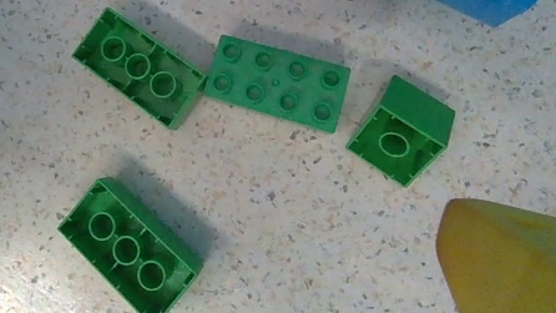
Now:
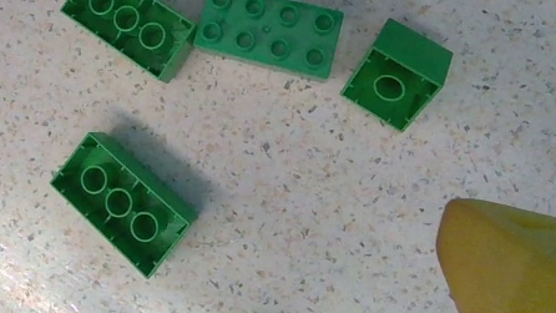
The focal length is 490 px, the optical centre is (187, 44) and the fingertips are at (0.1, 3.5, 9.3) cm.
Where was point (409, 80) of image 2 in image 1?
[413, 138]
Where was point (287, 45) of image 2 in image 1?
[295, 99]
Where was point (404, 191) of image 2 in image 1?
[406, 244]
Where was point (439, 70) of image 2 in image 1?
[443, 130]
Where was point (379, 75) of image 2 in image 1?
[384, 132]
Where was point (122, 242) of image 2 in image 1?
[128, 290]
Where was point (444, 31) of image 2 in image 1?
[446, 88]
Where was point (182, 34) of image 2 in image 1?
[193, 84]
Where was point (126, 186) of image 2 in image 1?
[133, 232]
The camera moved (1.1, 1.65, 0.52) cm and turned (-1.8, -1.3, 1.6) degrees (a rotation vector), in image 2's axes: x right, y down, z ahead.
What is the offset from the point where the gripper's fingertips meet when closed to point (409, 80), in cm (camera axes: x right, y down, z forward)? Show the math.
Same point in image 1: (413, 138)
Lens distortion: small
Without the rotation = (413, 138) rotated by (1.8, 1.3, -1.6) degrees = (428, 117)
Disparity in y = 117 − 80 = 37 px
Pixels from centre = 117 − 44 = 73 px
Depth = (focal length × move down − pixels from centre × move ahead) ÷ disparity = (490 × 1.65 − 73 × 0.52) ÷ 37 = (808.5 − 37.96) ÷ 37 = 770.54 ÷ 37 = 20.8 cm
Right of the camera = (x − centre x) × depth ÷ focal length = (409 − 187) × 20.8 ÷ 490 = 9.4 cm
Down from the camera = (y − centre y) × depth ÷ focal length = (80 − 44) × 20.8 ÷ 490 = 1.5 cm
From the fingertips = (right, down, depth) − fingertips = (9.4, 1.5, 20.8) − (0.1, 3.5, 9.3) = (9.3, -2.0, 11.5) cm
Between the fingers? no
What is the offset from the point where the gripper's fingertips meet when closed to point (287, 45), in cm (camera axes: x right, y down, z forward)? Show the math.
Same point in image 1: (295, 99)
Lens distortion: small
Without the rotation = (295, 99) rotated by (1.8, 1.3, -1.6) degrees = (308, 81)
Disparity in y = 81 − 45 = 36 px
Pixels from centre = 81 − 44 = 37 px
Depth = (focal length × move down − pixels from centre × move ahead) ÷ disparity = (490 × 1.65 − 37 × 0.52) ÷ 36 = (808.5 − 19.24) ÷ 36 = 789.26 ÷ 36 = 21.9 cm
Right of the camera = (x − centre x) × depth ÷ focal length = (287 − 187) × 21.9 ÷ 490 = 4.5 cm
Down from the camera = (y − centre y) × depth ÷ focal length = (45 − 44) × 21.9 ÷ 490 = 0.0 cm
From the fingertips = (right, down, depth) − fingertips = (4.5, 0.0, 21.9) − (0.1, 3.5, 9.3) = (4.4, -3.5, 12.6) cm
Between the fingers? no
